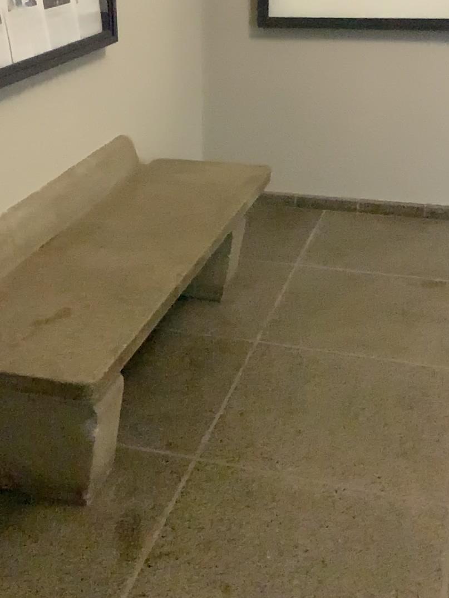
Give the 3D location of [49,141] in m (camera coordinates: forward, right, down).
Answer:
(2.81, -0.57, -0.51)

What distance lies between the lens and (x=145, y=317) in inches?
91.3

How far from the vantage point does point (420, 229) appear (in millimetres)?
4049

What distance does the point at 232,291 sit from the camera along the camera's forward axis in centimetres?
347

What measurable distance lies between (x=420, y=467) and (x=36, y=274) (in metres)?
1.18

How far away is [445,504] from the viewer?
7.64 ft

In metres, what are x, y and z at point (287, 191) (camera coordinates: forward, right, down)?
(4.33, 0.31, -0.53)

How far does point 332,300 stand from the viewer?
3403 millimetres

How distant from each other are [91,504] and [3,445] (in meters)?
0.27

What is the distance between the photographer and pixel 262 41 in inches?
160

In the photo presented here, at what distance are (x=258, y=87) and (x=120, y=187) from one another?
4.06ft

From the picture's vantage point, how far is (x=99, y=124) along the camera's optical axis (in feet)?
10.4

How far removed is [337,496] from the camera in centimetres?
236

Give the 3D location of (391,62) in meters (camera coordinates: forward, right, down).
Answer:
(3.95, 0.76, -1.07)

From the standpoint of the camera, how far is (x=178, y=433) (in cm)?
262
